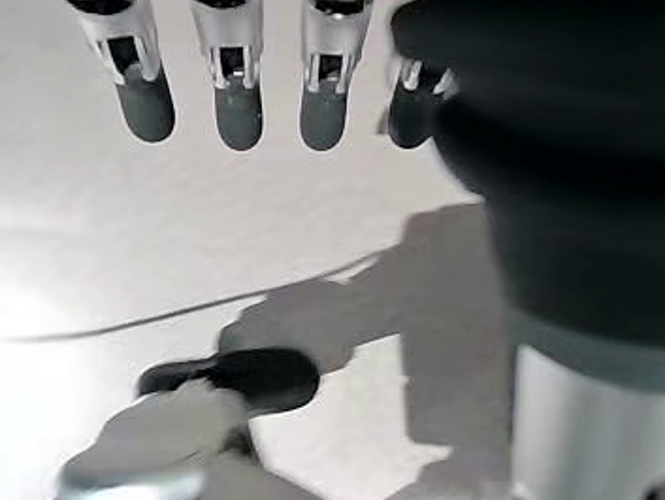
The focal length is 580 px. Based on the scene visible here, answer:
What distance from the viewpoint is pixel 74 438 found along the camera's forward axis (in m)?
0.579

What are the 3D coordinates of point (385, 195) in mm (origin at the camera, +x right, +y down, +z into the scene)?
(61, -64, 719)

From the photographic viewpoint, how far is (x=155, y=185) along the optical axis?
2.093 feet

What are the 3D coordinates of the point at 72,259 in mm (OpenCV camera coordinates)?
(-280, 10, 597)

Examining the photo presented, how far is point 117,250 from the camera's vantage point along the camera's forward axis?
0.615 m

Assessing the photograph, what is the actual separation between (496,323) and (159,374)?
0.415 metres

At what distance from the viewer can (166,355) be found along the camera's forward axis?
61.5 centimetres

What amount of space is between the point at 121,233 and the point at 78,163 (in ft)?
0.283

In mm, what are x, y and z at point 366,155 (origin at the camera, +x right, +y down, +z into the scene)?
(38, -111, 718)

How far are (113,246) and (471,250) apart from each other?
42.8 centimetres

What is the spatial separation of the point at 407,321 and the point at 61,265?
1.327ft

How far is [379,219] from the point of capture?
28.06 inches

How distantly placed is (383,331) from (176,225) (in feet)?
0.907

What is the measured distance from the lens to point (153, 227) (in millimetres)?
631

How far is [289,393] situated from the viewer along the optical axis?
0.643 metres

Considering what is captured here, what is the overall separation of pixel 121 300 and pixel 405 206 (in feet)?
1.162

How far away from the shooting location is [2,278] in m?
0.575

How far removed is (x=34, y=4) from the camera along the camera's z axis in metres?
0.618
